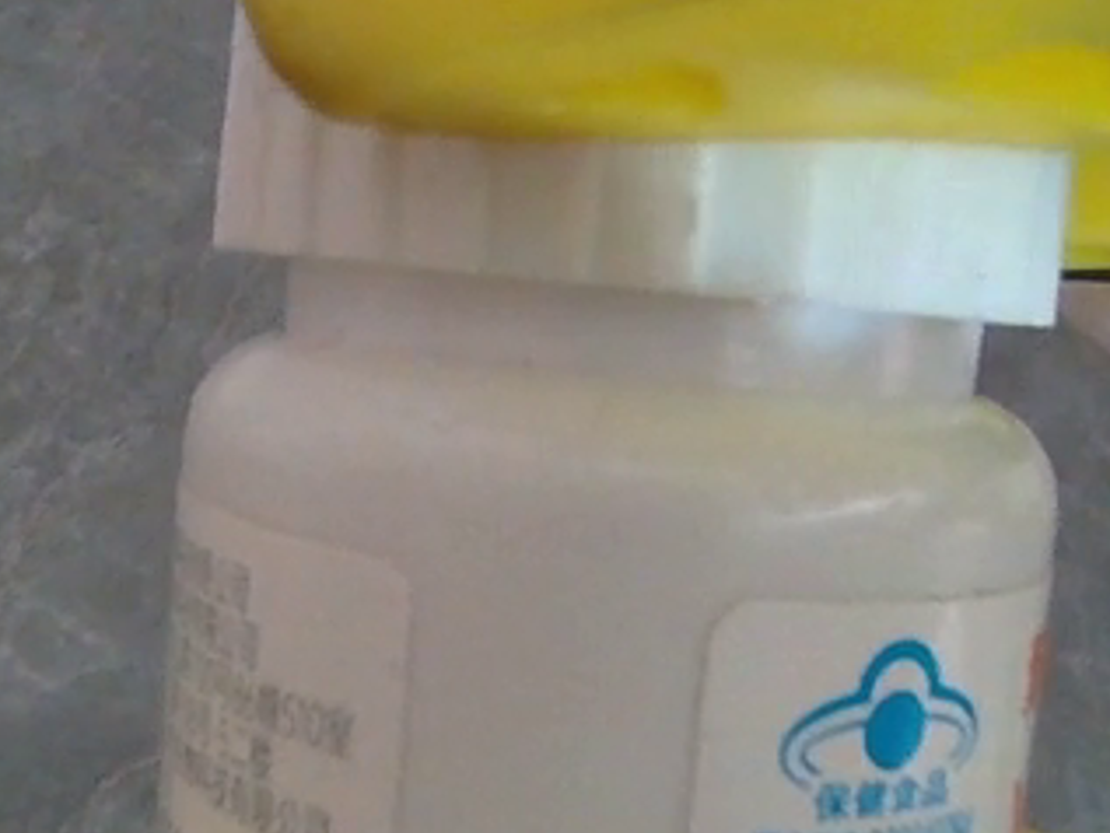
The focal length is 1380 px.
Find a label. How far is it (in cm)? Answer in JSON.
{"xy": [859, 764], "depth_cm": 5.5}
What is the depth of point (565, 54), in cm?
4.5
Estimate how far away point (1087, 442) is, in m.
0.543
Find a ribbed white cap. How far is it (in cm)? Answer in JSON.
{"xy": [884, 229], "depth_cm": 5.6}
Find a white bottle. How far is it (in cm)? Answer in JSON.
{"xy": [618, 551], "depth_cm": 5.3}
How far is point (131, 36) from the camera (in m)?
0.488
